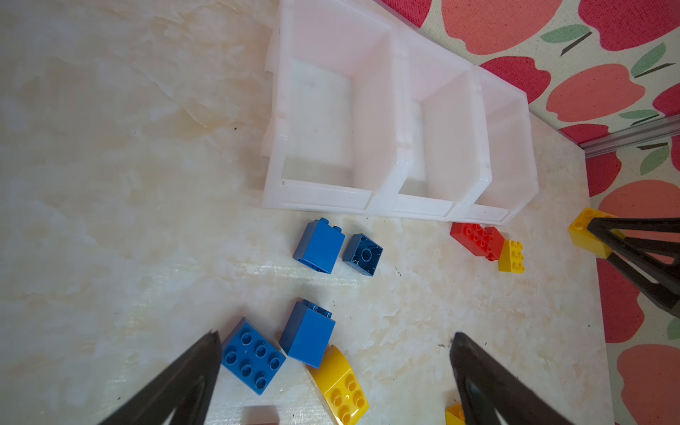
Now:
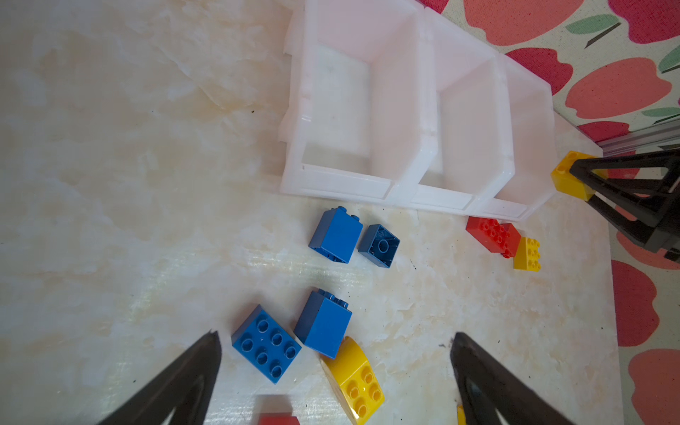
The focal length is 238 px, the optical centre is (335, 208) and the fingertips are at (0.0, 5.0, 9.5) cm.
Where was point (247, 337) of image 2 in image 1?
[231, 350]
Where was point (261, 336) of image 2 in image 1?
[245, 348]
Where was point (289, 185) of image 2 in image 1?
[271, 200]
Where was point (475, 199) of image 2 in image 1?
[455, 206]
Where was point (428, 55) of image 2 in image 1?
[402, 71]
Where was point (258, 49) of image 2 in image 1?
[240, 67]
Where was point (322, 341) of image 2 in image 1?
[305, 351]
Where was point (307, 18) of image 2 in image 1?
[282, 40]
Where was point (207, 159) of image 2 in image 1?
[190, 177]
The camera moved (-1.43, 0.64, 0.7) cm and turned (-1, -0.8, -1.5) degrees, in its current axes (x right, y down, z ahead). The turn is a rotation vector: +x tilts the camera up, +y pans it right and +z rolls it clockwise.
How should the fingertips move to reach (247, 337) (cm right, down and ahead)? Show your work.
Match in image 1: (231, 350)
Lens distortion: small
Corrected for the turn = (231, 350) rotated by (1, 0.8, 1.5) degrees = (232, 341)
Parallax in x = 232 − 247 = -15 px
Pixels from centre = 232 − 335 = -103 px
Depth = (focal length × move right − pixels from centre × move ahead) / parallax = (238 × (-1.43) − (-103) × 0.7) / (-15) = (-340.34 − (-72.1)) / (-15) = -268.24 / (-15) = 17.9 cm
Right of the camera ≈ -6.7 cm
Down from the camera ≈ 9.1 cm
Offset = (right, down, depth) − fingertips = (-6.7, 9.1, 17.9) − (0.0, 5.0, 9.5) = (-6.7, 4.1, 8.4) cm
Would closing now pinch that exact spot? no
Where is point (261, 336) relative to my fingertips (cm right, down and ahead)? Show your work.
Match in image 1: (245, 348)
Lens distortion: small
Corrected for the turn = (245, 348) rotated by (1, 0.8, 1.5) degrees = (246, 339)
Parallax in x = 246 − 261 = -15 px
Pixels from centre = 246 − 335 = -89 px
Depth = (focal length × move right − pixels from centre × move ahead) / parallax = (238 × (-1.43) − (-89) × 0.7) / (-15) = (-340.34 − (-62.3)) / (-15) = -278.04 / (-15) = 18.5 cm
Right of the camera ≈ -5.8 cm
Down from the camera ≈ 9.3 cm
Offset = (right, down, depth) − fingertips = (-5.8, 9.3, 18.5) − (0.0, 5.0, 9.5) = (-5.8, 4.3, 9.0) cm
Would closing now pinch that exact spot? no
